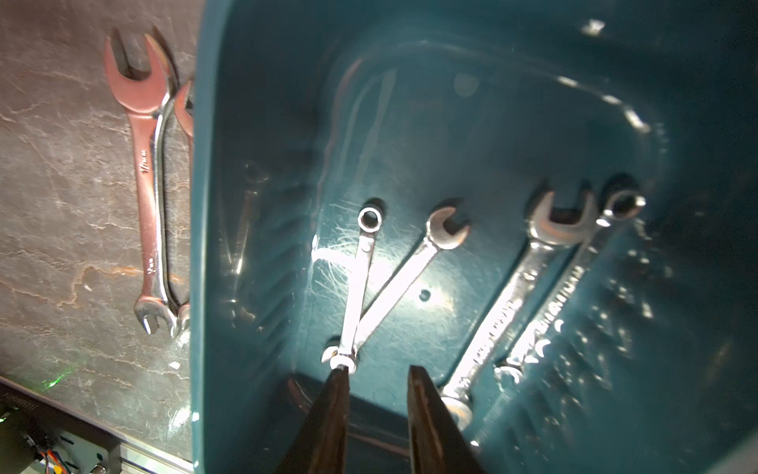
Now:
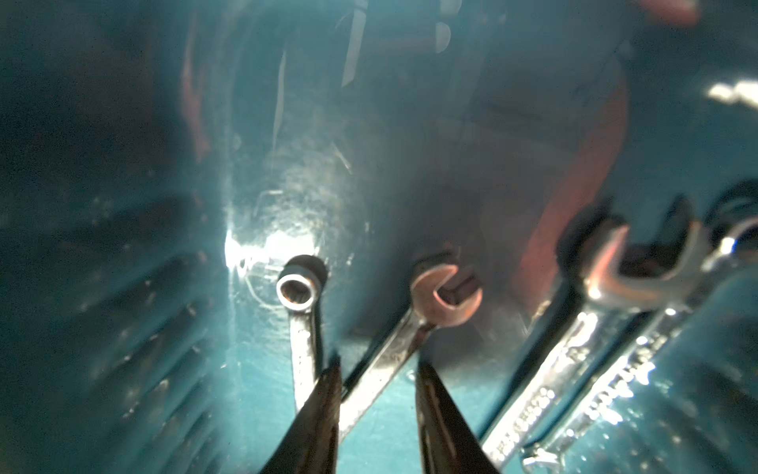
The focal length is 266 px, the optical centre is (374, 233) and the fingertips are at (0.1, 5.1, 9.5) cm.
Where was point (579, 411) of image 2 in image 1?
[533, 326]
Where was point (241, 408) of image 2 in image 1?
[305, 307]
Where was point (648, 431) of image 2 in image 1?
[579, 345]
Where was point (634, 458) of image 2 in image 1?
[571, 367]
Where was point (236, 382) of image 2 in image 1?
[307, 283]
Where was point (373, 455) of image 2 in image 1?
[388, 361]
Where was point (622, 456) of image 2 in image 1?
[562, 366]
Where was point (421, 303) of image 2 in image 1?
[432, 231]
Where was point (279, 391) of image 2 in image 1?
[333, 296]
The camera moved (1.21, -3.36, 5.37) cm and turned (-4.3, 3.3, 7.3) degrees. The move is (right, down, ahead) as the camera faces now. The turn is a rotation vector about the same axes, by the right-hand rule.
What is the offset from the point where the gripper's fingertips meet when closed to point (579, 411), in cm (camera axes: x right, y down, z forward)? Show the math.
Match in image 1: (533, 326)
Lens distortion: small
Without the rotation = (533, 326) rotated by (4.3, -3.3, -7.3) degrees = (519, 283)
Parallax in y = 283 - 411 = -128 px
Pixels from centre = 283 - 233 = 50 px
Depth = (focal length * move down - pixels from centre * move ahead) / parallax = (266 * (-3.36) - 50 * 5.37) / (-128) = (-893.76 - 268.5) / (-128) = -1162.26 / (-128) = 9.1 cm
Right of the camera ≈ 7.0 cm
Down from the camera ≈ 5.7 cm
From the fingertips = (right, down, depth) - fingertips = (7.0, 5.7, 9.1) - (0.1, 5.1, 9.5) = (6.9, 0.6, -0.4) cm
Between the fingers? no
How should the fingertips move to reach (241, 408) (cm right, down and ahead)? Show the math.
Match in image 1: (305, 307)
Lens distortion: small
Without the rotation = (305, 307) rotated by (4.3, -3.3, -7.3) degrees = (299, 296)
Parallax in y = 296 - 408 = -112 px
Pixels from centre = 296 - 233 = 63 px
Depth = (focal length * move down - pixels from centre * move ahead) / parallax = (266 * (-3.36) - 63 * 5.37) / (-112) = (-893.76 - 338.31) / (-112) = -1232.07 / (-112) = 11.0 cm
Right of the camera ≈ -5.5 cm
Down from the camera ≈ 6.8 cm
From the fingertips = (right, down, depth) - fingertips = (-5.5, 6.8, 11.0) - (0.1, 5.1, 9.5) = (-5.6, 1.7, 1.5) cm
Between the fingers? no
